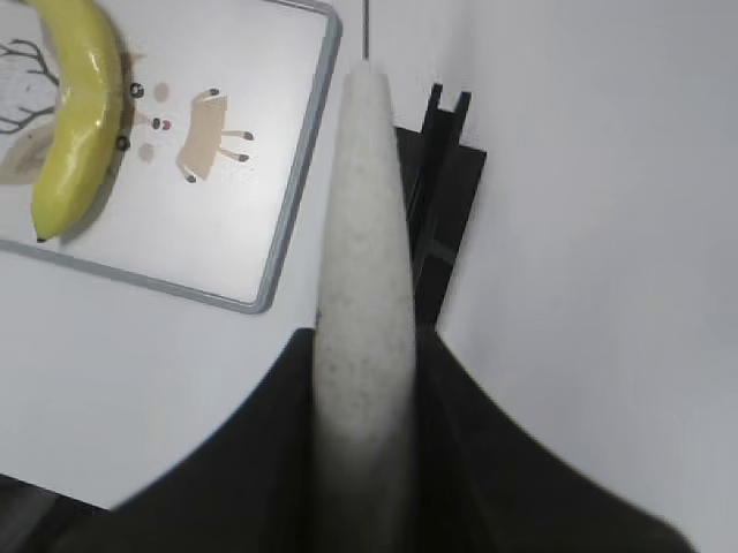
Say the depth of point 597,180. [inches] From where the picture was taken, point 597,180 is about 15.4 in away.
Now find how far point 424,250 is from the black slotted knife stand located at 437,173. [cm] The distance separating the black slotted knife stand located at 437,173 and point 424,250 is roughly 3.7 cm.
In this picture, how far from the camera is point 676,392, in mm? Along the camera's viewing axis, point 676,392 is 394 mm out.
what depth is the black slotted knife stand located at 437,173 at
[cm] Seen from the camera, the black slotted knife stand located at 437,173 lies at a depth of 27.0 cm.
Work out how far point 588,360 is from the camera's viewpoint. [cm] The depth of point 588,360 is 39.4 cm.
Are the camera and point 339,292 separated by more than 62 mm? Yep.
